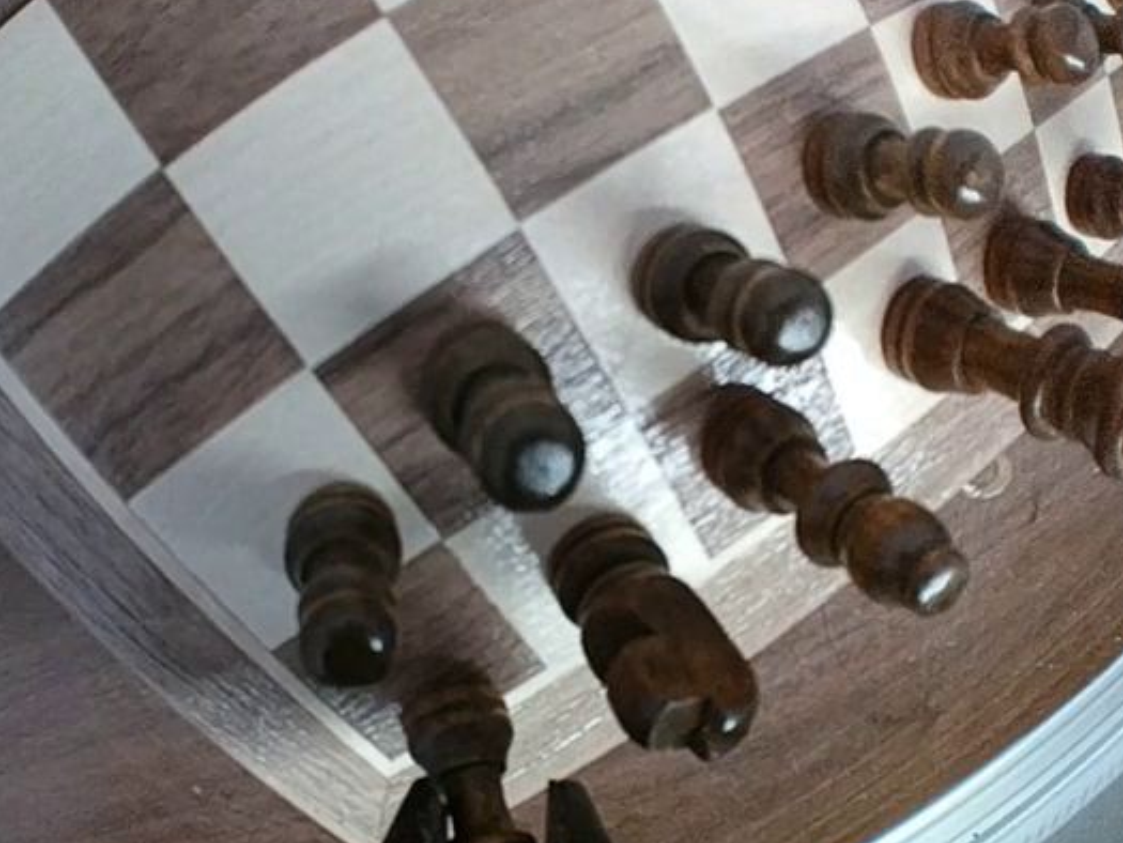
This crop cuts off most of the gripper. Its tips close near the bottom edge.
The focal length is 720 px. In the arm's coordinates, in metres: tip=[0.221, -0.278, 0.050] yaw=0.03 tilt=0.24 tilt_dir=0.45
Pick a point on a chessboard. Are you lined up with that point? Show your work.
Chessboard: pixel (163, 180)
Going straight down, the gripper lands at: (498, 812)
Gap right in the image ≈ -0.035 m
Gap up in the image ≈ 0.084 m
Image right, in the arm's axes = (cos(yaw), sin(yaw)) = (cos(0.03), sin(0.03)) = (1.000, 0.030)
Image up, in the arm's axes = (-sin(yaw), cos(yaw)) = (-0.030, 1.000)
Move = gap right × image right + gap up × image up = -0.035 × (1.000, 0.030) + 0.084 × (-0.030, 1.000) = (-0.038, 0.083) m
Target = tip + move = (0.221, -0.278) + (-0.038, 0.083) = (0.183, -0.195) m
Distance to move = √((-0.038)² + 0.083²) = 0.091 m
Lined up (within 0.02 m)? 0.091 ≥ 0.02, so no
